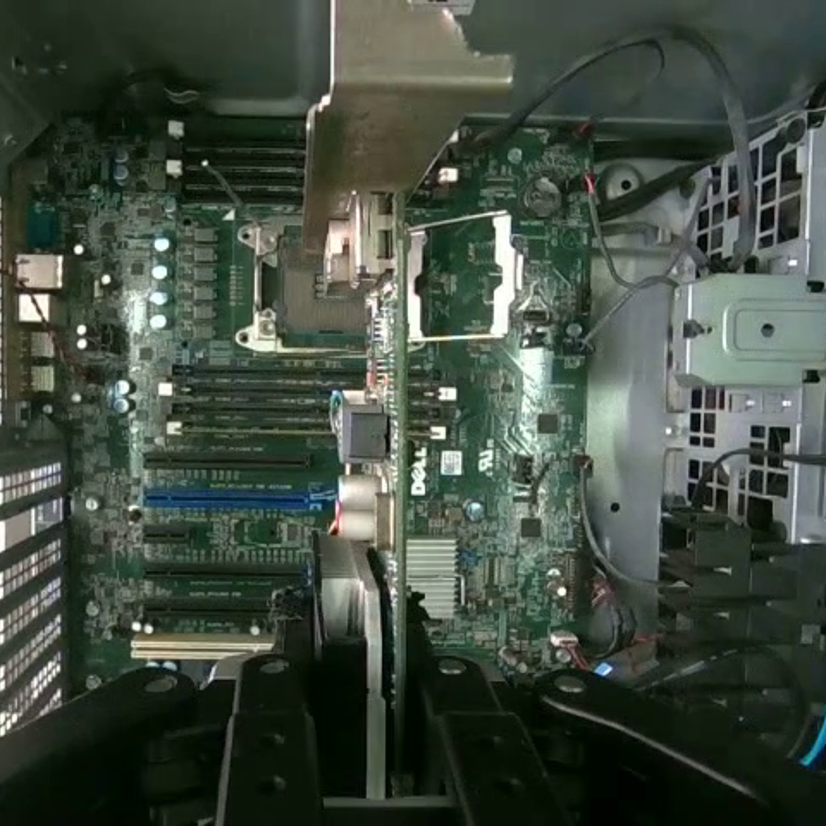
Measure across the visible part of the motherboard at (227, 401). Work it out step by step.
Actual size ≈ 30.0 cm
Endpoints: (35, 405), (584, 395)
Apparent size = √((584 - 35)² + (405 - 395)²) = 549 px
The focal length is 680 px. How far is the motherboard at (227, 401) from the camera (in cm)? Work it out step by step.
Depth = focal length × actual size / apparent size = 680 × 30.0 / 549 = 37.2 cm
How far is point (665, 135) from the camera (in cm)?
37.8
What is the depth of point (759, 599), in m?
0.305
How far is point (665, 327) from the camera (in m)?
0.389
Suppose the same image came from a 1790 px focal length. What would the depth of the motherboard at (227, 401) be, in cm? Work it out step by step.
Depth = focal length × actual size / apparent size = 1790 × 30.0 / 549 = 97.8 cm
